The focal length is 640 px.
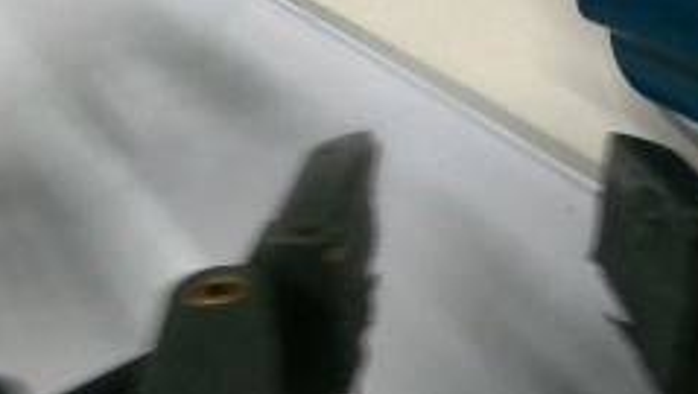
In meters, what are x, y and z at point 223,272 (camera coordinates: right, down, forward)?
(-0.014, 0.009, 0.078)

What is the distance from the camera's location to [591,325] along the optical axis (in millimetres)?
146

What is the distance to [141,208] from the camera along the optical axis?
0.710 ft

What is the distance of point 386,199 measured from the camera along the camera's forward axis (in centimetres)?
18.6

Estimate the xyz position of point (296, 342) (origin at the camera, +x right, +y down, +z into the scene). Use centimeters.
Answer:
(-0.6, 1.8, 8.1)

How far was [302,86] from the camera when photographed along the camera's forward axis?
0.743ft

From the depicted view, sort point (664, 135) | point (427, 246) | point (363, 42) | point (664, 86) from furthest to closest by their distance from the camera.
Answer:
point (363, 42), point (427, 246), point (664, 135), point (664, 86)

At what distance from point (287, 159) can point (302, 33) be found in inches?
2.43

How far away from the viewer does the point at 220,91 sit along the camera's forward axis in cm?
23.9

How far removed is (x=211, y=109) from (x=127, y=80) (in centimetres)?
4.9

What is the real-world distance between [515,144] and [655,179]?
9.7cm

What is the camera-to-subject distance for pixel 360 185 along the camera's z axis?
0.09 meters

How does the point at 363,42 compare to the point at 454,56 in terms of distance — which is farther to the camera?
the point at 363,42

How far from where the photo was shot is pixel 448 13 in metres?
0.20

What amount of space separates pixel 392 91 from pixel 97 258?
10.7 centimetres

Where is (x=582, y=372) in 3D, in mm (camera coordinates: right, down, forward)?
(53, 40, 141)

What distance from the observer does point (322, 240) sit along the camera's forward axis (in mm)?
78

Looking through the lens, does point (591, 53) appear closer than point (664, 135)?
No

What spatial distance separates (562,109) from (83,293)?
0.498 ft

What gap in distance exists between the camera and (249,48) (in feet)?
0.82

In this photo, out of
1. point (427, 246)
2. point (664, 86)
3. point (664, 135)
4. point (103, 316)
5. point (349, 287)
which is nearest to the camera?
point (349, 287)

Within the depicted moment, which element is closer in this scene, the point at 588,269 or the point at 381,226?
the point at 588,269

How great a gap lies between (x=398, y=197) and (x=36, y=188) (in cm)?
13.6
